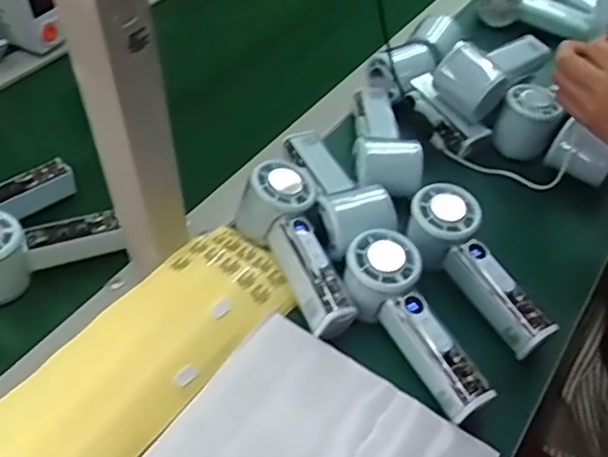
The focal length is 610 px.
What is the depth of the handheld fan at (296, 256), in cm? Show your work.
Opposite edges: (264, 161), (322, 339)
True span ~ 15.4 cm
Span in pixels = sqrt((322 - 264)**2 + (339 - 161)**2) = 187 px
Depth = focal length * true span / span in pixels = 610 * 15.4 / 187 = 50.2 cm
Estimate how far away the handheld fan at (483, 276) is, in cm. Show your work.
Opposite edges: (421, 188), (529, 355)
True span ~ 16.2 cm
Span in pixels = sqrt((529 - 421)**2 + (355 - 188)**2) = 199 px
Depth = focal length * true span / span in pixels = 610 * 16.2 / 199 = 49.7 cm
